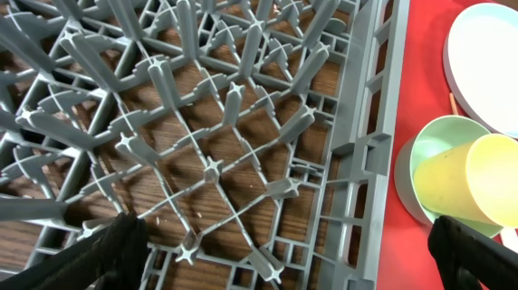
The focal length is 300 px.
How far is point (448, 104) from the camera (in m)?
0.352
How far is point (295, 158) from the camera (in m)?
0.277
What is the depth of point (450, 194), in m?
0.245
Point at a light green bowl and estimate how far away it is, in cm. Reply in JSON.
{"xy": [451, 130], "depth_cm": 31.0}
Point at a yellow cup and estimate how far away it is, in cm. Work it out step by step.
Position in the image: (477, 182)
Endpoints: (472, 220), (489, 135)
Apparent size = √((489 - 472)² + (220 - 135)²) = 87 px
True size ≈ 7.1 cm
Distance from the camera = focal length × true size / apparent size = 300 × 7.1 / 87 = 24.5 cm
